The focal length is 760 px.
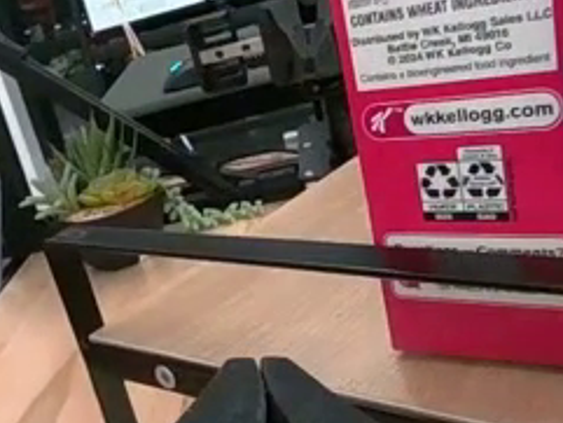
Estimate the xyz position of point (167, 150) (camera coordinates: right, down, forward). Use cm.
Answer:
(-11.7, -6.1, 76.1)

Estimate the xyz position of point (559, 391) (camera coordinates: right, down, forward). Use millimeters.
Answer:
(54, 35, 153)

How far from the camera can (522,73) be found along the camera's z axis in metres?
0.137

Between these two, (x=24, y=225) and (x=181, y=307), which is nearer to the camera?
(x=181, y=307)

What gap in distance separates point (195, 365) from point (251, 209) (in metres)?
0.559

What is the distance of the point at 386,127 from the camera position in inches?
6.09

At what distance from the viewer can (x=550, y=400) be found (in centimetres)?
15.1

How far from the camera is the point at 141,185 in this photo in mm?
680

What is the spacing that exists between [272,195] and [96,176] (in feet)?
0.586

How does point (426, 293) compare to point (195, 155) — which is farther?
point (195, 155)

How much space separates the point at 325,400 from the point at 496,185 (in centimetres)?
7.2

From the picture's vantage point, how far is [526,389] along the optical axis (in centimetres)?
15.6

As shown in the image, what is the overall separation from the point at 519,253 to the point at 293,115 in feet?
3.085

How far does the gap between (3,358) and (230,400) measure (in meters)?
0.524

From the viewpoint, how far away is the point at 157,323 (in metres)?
0.225

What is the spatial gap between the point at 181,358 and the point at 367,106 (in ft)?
0.287

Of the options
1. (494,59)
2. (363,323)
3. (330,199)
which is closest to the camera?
(494,59)

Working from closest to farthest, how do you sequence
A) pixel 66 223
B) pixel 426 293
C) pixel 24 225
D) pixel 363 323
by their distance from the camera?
1. pixel 426 293
2. pixel 363 323
3. pixel 66 223
4. pixel 24 225

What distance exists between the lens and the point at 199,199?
0.775 meters

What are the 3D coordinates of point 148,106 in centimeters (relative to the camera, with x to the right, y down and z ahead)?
(-20.2, -15.7, 113.5)

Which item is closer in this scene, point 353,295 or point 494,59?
point 494,59

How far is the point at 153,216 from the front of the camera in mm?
689

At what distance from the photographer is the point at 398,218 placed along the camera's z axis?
0.525 ft
